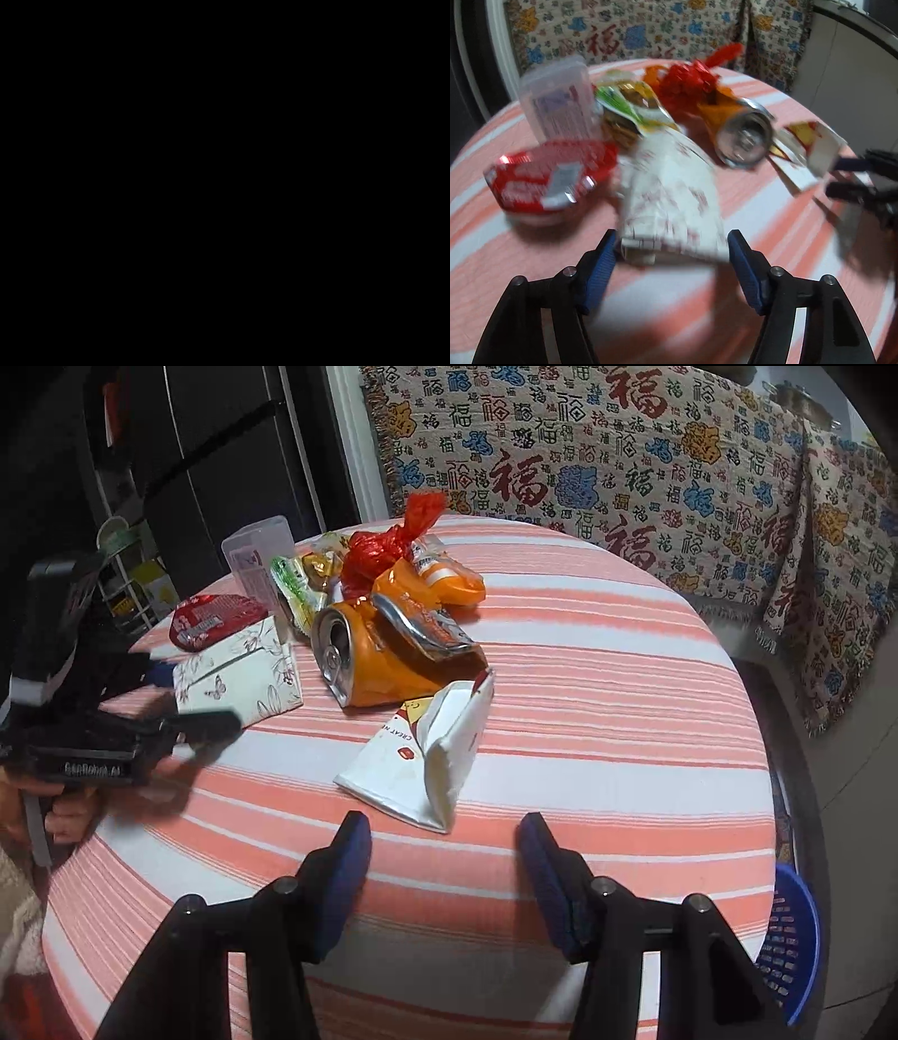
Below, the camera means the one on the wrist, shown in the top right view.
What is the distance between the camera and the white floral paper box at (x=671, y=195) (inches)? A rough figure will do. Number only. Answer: 4
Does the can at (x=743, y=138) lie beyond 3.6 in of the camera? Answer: Yes.
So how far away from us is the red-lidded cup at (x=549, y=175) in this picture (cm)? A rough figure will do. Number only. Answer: 10
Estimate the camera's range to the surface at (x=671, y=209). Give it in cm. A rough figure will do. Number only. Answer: 10
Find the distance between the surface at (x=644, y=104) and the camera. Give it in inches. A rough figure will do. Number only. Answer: 6
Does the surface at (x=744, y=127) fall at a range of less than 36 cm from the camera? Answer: Yes.
